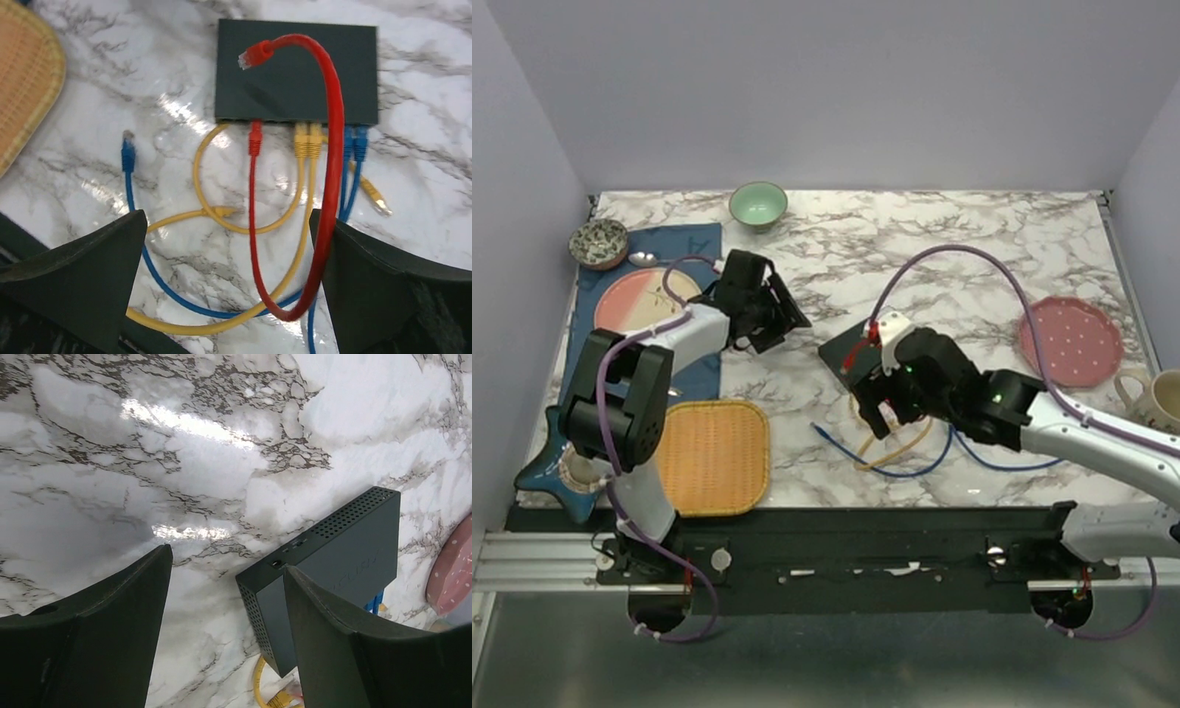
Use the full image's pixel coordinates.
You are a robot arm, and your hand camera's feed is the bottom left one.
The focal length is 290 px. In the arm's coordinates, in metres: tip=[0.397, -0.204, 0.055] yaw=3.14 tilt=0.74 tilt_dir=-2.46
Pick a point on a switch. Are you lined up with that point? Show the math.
Switch: pixel (332, 568)
Going straight down, the gripper lands at: (193, 545)
Gap right in the picture: about 0.102 m
Gap up in the picture: about -0.039 m
Picture right, in the arm's axes = (cos(yaw), sin(yaw)) = (cos(3.14), sin(3.14)) = (-1.000, 0.002)
Picture up, in the arm's axes = (-sin(yaw), cos(yaw)) = (-0.002, -1.000)
Move = gap right * picture right + gap up * picture up = 0.102 * (-1.000, 0.002) + (-0.039) * (-0.002, -1.000) = (-0.102, 0.039) m
New position = tip + move = (0.397, -0.204) + (-0.102, 0.039) = (0.295, -0.165) m
Length of the move = sqrt((-0.102)^2 + 0.039^2) = 0.109 m
Lined up (within 0.02 m)? 0.109 >= 0.02, so no
